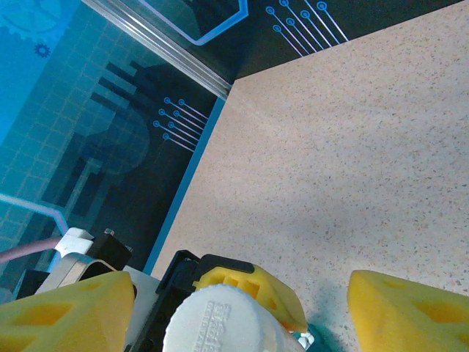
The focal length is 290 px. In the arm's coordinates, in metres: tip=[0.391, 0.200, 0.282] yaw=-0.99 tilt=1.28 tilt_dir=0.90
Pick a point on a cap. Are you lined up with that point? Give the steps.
Cap: at (220, 323)
Going straight down, the gripper lands: below the image
Gap right in the image ≈ -0.021 m
Gap up in the image ≈ -0.007 m, ignoring height (the point only appears above the landing spot because of the viewpoint)
Image right, in the arm's axes = (cos(yaw), sin(yaw)) = (cos(-0.99), sin(-0.99)) = (0.549, -0.836)
Image up, in the arm's axes = (-sin(yaw), cos(yaw)) = (0.836, 0.549)
Move = gap right × image right + gap up × image up = -0.021 × (0.549, -0.836) + (-0.007) × (0.836, 0.549) = (-0.017, 0.014) m
Target = tip + move = (0.391, 0.200) + (-0.017, 0.014) = (0.374, 0.214) m
Length of the move = √((-0.017)² + 0.014²) = 0.022 m
Lined up (within 0.02 m)? 0.022 ≥ 0.02, so no
